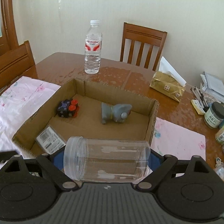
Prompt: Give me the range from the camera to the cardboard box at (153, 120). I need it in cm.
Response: About 27.3 cm from the camera.

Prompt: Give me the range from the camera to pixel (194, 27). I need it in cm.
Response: About 76.4 cm from the camera.

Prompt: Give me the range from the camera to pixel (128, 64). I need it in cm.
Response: About 59.8 cm from the camera.

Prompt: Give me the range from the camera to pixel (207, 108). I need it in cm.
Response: About 41.4 cm from the camera.

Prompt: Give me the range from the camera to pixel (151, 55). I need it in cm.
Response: About 106.5 cm from the camera.

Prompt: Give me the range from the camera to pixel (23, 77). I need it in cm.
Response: About 47.1 cm from the camera.

